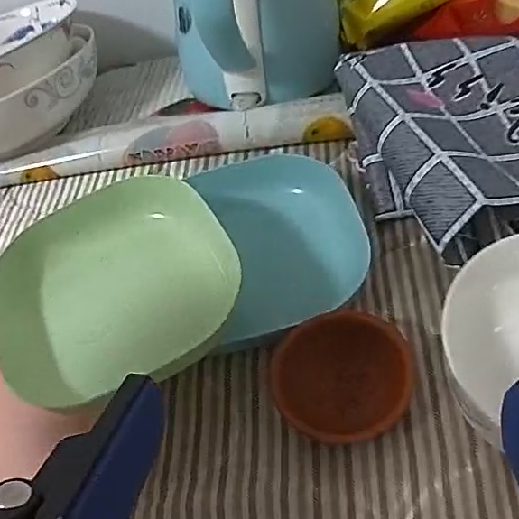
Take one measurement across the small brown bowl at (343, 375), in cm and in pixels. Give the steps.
Real size ≈ 7.1 cm
Edge pixels: (270, 376), (413, 376)
Size in pixels = 413 − 270 = 143 px
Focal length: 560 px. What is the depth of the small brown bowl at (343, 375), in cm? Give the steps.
Depth = focal length × real size ÷ size in pixels = 560 × 7.1 ÷ 143 = 27.8 cm
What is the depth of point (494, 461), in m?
0.258
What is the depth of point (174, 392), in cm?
29.9
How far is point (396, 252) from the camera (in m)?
0.356
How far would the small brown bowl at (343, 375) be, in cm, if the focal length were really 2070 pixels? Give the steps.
Depth = focal length × real size ÷ size in pixels = 2070 × 7.1 ÷ 143 = 102.8 cm
